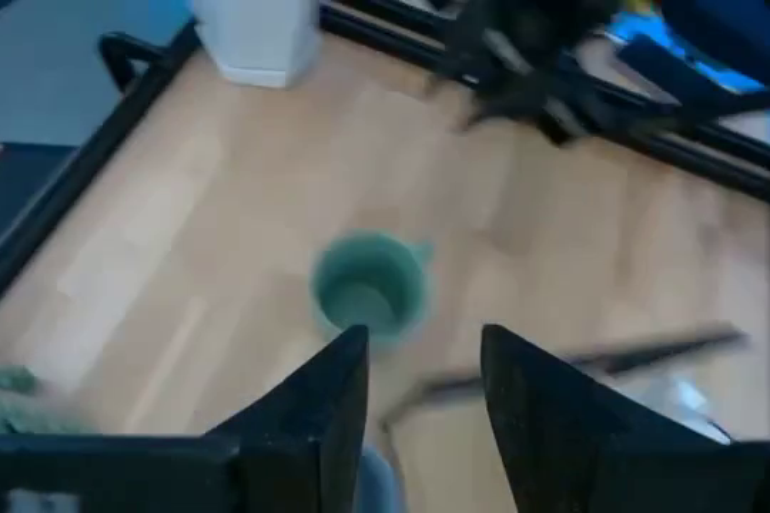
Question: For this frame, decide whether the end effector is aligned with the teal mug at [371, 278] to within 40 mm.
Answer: no

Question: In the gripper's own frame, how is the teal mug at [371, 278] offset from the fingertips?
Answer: left 20 mm, down 108 mm, forward 306 mm

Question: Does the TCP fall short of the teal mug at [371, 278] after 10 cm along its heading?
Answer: yes

